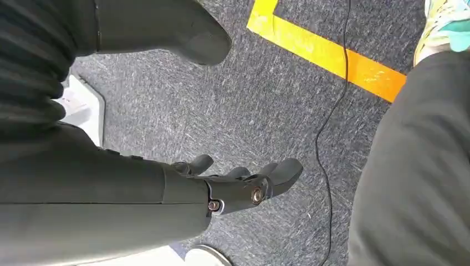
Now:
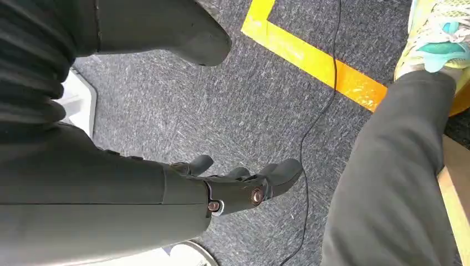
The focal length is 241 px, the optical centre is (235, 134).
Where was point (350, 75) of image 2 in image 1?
[364, 64]
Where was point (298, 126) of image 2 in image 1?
[311, 121]
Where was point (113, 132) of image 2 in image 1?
[122, 139]
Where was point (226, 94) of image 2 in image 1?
[234, 93]
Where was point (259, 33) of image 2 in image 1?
[265, 28]
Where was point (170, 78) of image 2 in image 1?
[177, 81]
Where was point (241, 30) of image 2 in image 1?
[247, 26]
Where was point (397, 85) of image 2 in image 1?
[418, 69]
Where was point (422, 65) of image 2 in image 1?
[447, 45]
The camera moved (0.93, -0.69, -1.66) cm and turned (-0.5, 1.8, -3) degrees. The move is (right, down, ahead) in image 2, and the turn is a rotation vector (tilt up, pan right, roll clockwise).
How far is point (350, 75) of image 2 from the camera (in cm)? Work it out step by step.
Same point in image 1: (364, 64)
Lens distortion: small
Without the rotation = (364, 64) rotated by (0.5, -1.8, 3) degrees = (358, 69)
Parallax in x = 358 − 350 = 8 px, too small to triangulate
Depth by eye ≈ 54.6 cm
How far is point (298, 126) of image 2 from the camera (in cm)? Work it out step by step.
Same point in image 1: (311, 121)
Lens distortion: small
Without the rotation = (311, 121) rotated by (0.5, -1.8, 3) degrees = (303, 123)
Parallax in x = 303 − 298 = 5 px, too small to triangulate
Depth by eye ≈ 64.8 cm
